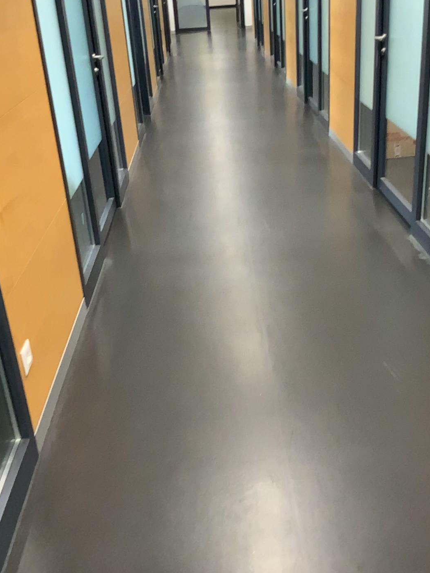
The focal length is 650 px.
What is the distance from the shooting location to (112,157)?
4.53m

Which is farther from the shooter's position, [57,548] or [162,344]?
[162,344]

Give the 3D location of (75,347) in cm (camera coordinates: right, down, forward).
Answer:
(-60, 27, 288)

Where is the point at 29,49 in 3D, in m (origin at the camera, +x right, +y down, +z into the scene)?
(-0.66, -0.85, 2.33)

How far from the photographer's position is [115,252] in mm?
3886

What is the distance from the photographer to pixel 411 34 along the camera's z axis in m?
3.95

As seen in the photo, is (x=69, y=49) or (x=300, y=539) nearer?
(x=300, y=539)

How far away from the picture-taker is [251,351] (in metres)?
2.78

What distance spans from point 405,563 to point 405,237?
7.73 ft

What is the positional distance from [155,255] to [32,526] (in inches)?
79.3

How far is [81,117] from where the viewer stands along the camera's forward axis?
349cm

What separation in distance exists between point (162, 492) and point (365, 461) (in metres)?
0.65

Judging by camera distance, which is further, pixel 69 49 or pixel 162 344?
pixel 69 49

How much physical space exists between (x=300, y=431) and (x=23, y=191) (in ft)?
4.12

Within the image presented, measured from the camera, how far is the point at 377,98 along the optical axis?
4.49m

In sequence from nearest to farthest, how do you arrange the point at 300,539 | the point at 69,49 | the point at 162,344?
the point at 300,539 → the point at 162,344 → the point at 69,49

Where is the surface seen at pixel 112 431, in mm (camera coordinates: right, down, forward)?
(-363, 514, 2371)

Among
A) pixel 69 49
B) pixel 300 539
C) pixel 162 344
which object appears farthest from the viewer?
pixel 69 49

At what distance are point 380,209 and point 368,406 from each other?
2109 mm

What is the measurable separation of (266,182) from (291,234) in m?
1.01

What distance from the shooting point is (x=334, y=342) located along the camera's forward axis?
9.18ft

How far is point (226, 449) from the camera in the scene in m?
2.23

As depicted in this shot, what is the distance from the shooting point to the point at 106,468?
7.20 feet
